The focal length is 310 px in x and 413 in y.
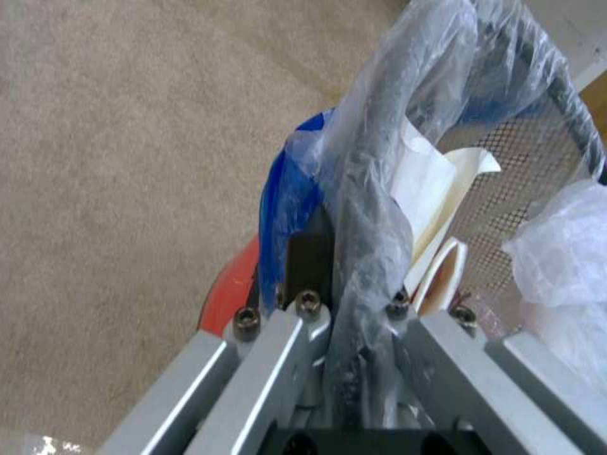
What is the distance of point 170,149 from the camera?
0.51 metres

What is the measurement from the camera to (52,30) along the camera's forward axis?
1.595 feet

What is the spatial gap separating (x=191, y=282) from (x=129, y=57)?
1.061 feet

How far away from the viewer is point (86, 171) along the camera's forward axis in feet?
1.44

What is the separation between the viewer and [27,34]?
46.7 cm

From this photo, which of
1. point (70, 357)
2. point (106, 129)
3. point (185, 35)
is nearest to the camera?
point (70, 357)

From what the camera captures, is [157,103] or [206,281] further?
[157,103]

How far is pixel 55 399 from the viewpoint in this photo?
1.111 feet

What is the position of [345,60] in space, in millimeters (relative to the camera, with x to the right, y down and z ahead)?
(109, -317, 800)

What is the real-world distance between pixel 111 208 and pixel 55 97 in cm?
15.8

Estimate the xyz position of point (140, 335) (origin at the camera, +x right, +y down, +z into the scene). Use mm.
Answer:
(-209, 107, 393)

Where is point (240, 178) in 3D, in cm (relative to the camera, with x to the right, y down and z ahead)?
(-11.0, -6.0, 54.6)

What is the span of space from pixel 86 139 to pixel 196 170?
15.7 centimetres

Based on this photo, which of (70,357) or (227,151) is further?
(227,151)

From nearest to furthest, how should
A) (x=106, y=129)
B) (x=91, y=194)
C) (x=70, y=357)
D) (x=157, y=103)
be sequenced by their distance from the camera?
(x=70, y=357), (x=91, y=194), (x=106, y=129), (x=157, y=103)

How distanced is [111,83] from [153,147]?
10.8 centimetres

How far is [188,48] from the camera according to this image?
1.963ft

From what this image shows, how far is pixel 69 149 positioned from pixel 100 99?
0.08 m

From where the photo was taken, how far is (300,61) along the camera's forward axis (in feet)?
2.38

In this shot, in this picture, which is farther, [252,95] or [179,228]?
[252,95]

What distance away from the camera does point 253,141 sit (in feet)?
1.93

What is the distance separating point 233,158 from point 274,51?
0.846 ft

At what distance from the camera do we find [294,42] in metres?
0.74
